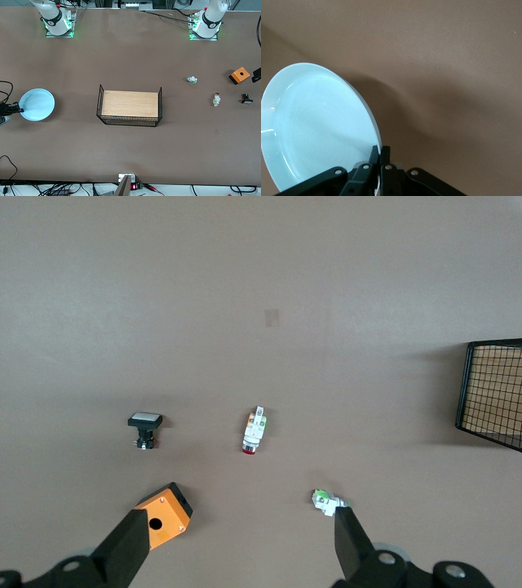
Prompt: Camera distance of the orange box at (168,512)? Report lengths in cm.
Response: 52 cm.

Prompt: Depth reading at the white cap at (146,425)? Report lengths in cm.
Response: 53 cm.

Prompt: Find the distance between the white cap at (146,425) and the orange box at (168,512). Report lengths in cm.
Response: 15 cm.

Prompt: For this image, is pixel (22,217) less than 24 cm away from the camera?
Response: No.

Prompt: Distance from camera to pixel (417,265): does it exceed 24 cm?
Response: Yes.

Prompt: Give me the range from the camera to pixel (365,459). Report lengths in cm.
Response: 58 cm.

